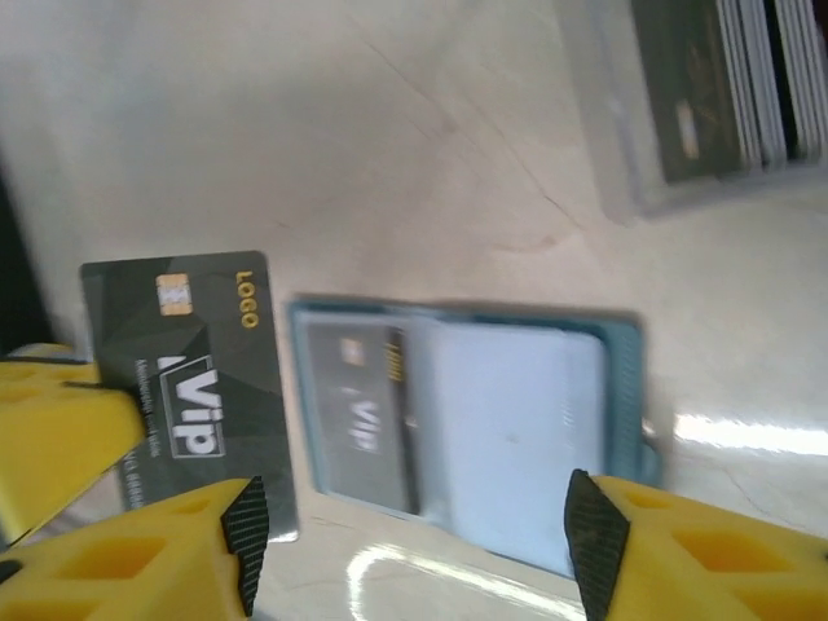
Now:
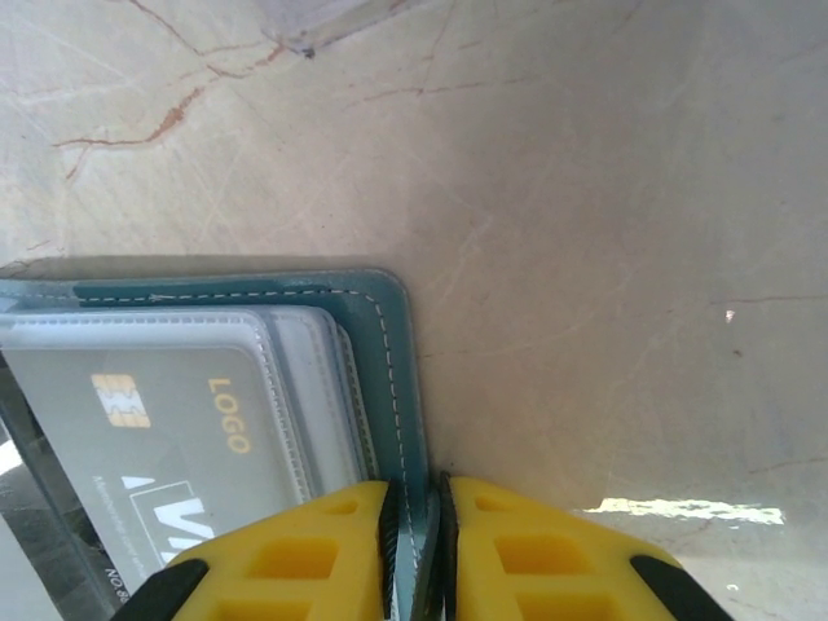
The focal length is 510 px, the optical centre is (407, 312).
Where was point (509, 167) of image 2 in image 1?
[716, 280]
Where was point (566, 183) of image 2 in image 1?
[745, 290]
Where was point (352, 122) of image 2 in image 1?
[640, 253]
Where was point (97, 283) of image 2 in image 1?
[485, 313]
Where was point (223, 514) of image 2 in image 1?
[523, 444]
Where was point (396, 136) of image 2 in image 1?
[661, 261]
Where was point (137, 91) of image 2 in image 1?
[536, 230]
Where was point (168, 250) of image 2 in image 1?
[528, 300]
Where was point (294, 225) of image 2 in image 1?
[599, 296]
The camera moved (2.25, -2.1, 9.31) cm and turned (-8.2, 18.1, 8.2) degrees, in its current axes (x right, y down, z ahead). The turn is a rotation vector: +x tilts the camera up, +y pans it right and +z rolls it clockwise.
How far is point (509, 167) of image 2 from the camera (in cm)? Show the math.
Same point in image 1: (716, 280)
Lens distortion: small
With the camera's turn undone = (716, 280) rotated by (8.2, -18.1, -8.2) degrees = (519, 185)
Shift in y = 185 - 167 = 18 px
Pixels from centre = 185 - 312 = -127 px
Depth = (focal length · move down - pixels from centre · move ahead) / shift = (510 · (-2.1) - (-127) · 9.31) / 18 = (-1071 - (-1182.37)) / 18 = 111.37 / 18 = 6.2 cm
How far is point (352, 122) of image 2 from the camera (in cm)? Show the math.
Same point in image 1: (640, 253)
Lens distortion: small
With the camera's turn undone = (640, 253) rotated by (8.2, -18.1, -8.2) degrees = (454, 165)
Shift in x = 454 - 352 = 102 px
Pixels from centre = 454 - 407 = 47 px
Depth = (focal length · move right - pixels from centre · move ahead) / shift = (510 · 2.25 - 47 · 9.31) / 102 = (1147.5 - 437.57) / 102 = 709.93 / 102 = 7.0 cm
